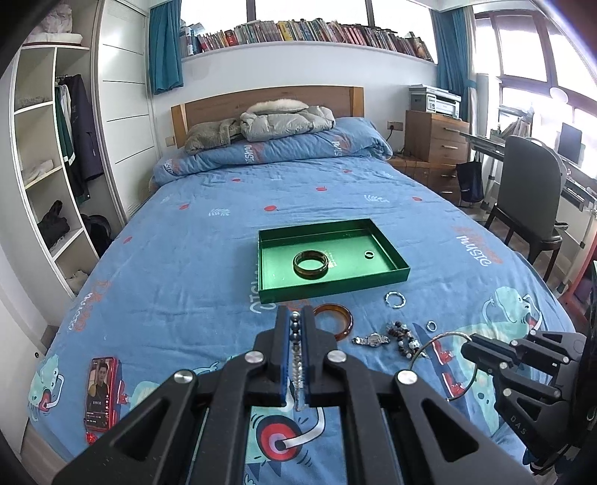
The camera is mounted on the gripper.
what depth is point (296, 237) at 58 cm
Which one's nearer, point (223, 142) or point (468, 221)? point (468, 221)
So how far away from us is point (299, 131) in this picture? 126 cm
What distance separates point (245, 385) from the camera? 6 cm
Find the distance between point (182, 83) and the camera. 128 cm
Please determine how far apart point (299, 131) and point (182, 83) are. 109 cm
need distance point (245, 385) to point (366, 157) 153 cm
